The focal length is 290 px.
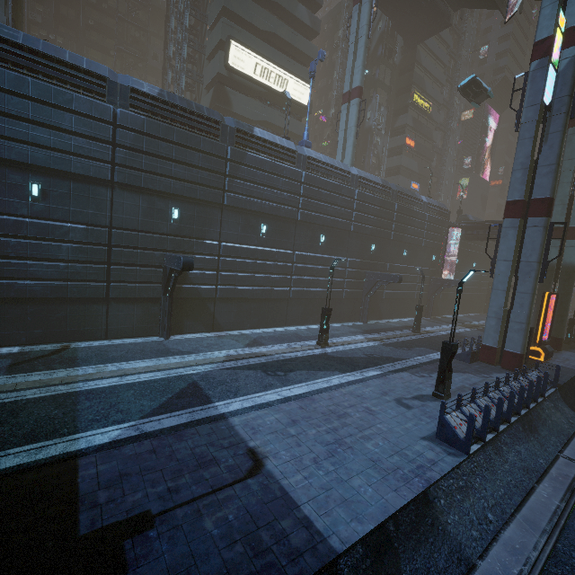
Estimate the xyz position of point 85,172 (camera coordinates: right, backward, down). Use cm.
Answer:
(-976, -1391, -554)

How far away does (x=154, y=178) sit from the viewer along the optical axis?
15.7 metres

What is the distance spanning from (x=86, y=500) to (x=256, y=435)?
420 centimetres

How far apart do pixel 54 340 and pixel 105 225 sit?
6.27 m

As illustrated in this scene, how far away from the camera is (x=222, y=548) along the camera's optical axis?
523cm

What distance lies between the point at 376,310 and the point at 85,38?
5700cm

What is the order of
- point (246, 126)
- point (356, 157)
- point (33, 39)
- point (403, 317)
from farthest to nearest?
point (356, 157) → point (403, 317) → point (246, 126) → point (33, 39)

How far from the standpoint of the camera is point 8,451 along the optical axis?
7004mm

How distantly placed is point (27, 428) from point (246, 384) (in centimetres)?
676

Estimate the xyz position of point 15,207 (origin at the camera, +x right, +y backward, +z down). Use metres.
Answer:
(-12.10, -12.80, -3.58)

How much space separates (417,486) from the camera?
7230 mm

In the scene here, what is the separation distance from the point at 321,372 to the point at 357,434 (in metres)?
4.94

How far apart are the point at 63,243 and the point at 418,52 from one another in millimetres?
52414

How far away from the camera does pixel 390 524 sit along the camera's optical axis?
6266 millimetres

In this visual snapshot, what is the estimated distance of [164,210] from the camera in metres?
16.4

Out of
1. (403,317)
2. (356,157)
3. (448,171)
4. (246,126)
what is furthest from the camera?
(448,171)

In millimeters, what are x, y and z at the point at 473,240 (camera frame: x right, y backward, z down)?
(24033, -37062, -6081)

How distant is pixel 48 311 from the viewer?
13969 mm

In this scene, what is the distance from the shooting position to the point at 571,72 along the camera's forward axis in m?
15.4

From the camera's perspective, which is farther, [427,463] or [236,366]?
[236,366]

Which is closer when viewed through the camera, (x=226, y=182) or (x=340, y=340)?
(x=226, y=182)

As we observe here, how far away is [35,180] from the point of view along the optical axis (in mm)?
13055

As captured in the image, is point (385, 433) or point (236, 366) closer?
point (385, 433)
